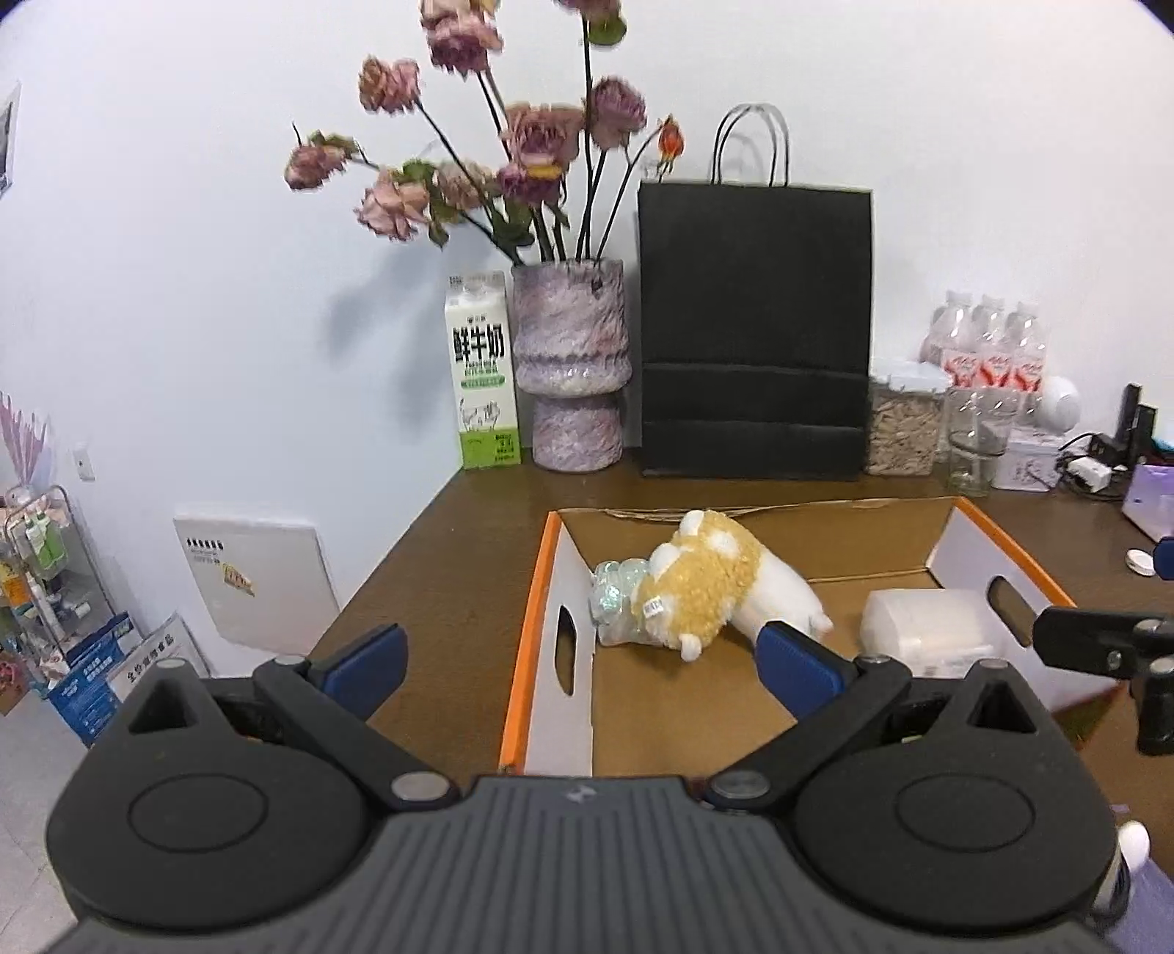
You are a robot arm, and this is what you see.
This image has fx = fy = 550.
**Question:** Does a leftward nudge carry the white lid at pixel (902, 376) toward the centre or away from the centre of the image?
**Answer:** toward the centre

**Question:** Looking at a transparency of this image from its reverse side, is the white lid at pixel (902, 376) to the left or right?
**Answer:** left

